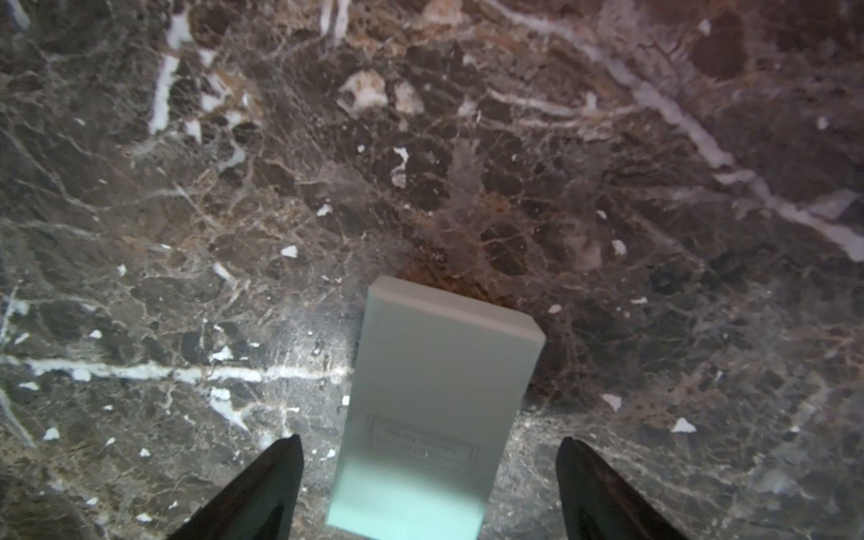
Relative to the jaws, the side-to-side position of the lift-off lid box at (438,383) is 0.3 centimeters to the right.
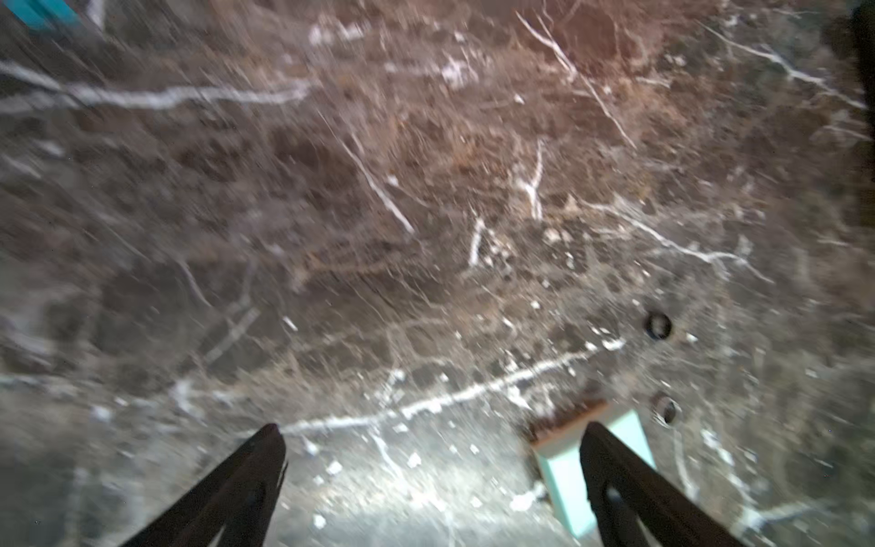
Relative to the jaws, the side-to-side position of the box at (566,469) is 10.2 centimeters to the right.
